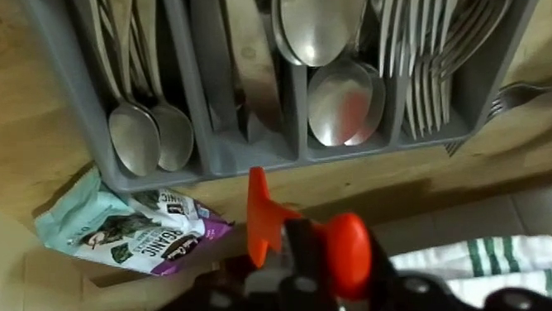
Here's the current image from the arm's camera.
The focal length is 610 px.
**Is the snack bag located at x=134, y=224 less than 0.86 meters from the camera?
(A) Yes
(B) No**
A

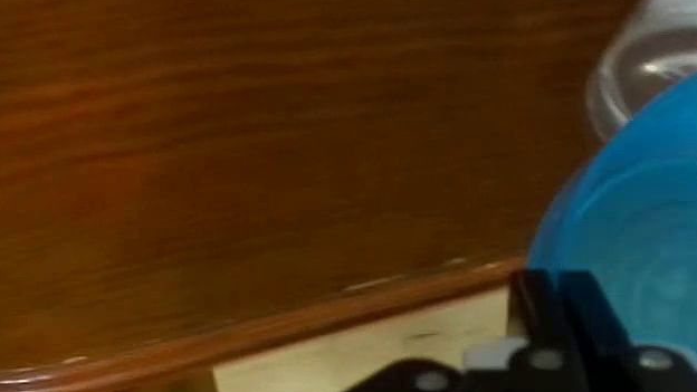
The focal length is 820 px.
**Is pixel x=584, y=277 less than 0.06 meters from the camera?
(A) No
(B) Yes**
A

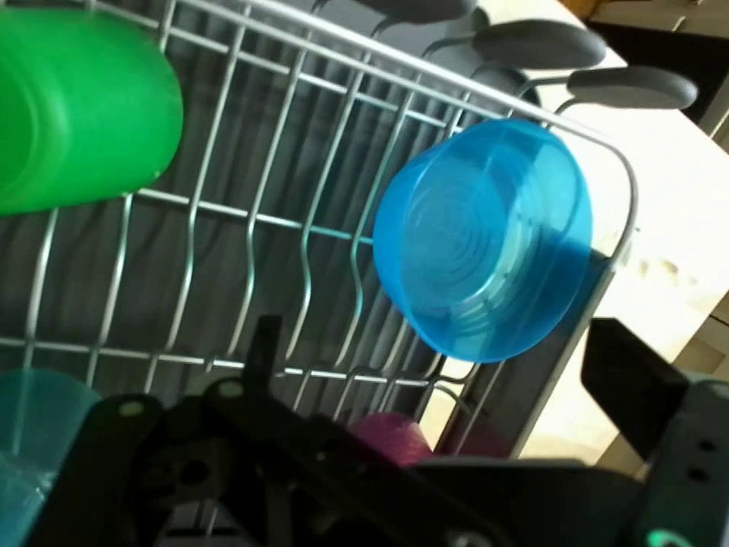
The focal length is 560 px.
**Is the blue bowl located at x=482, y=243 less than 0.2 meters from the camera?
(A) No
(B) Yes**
A

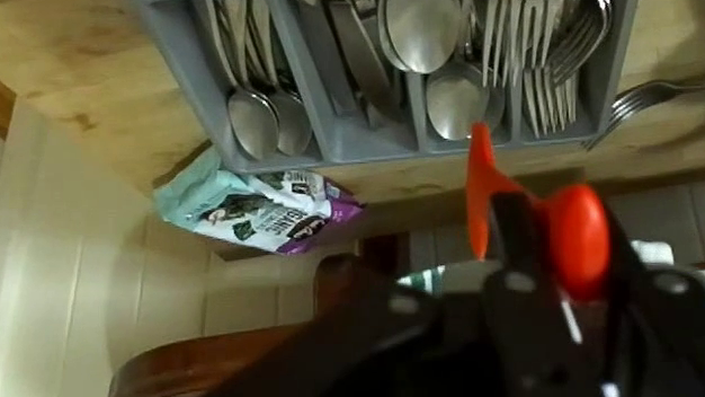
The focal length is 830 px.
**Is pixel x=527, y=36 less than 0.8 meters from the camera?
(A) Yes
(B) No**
A

